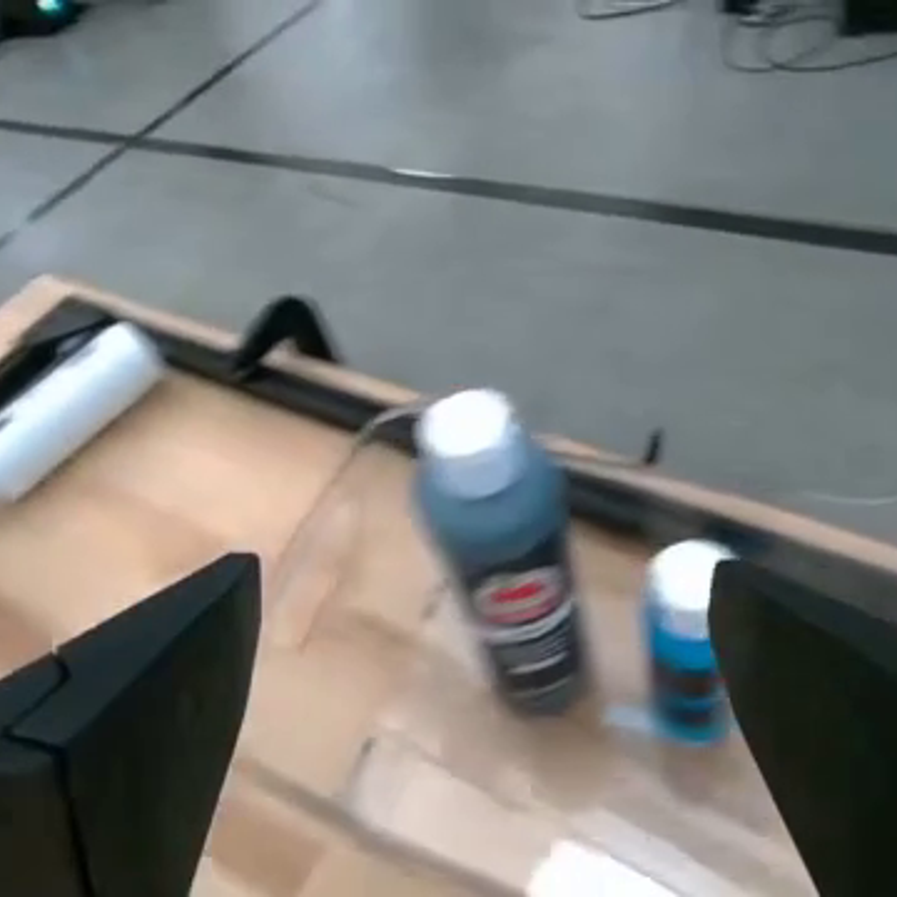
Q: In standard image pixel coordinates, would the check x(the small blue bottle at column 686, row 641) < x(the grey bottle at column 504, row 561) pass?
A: no
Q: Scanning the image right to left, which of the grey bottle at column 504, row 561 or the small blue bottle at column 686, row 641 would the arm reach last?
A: the grey bottle
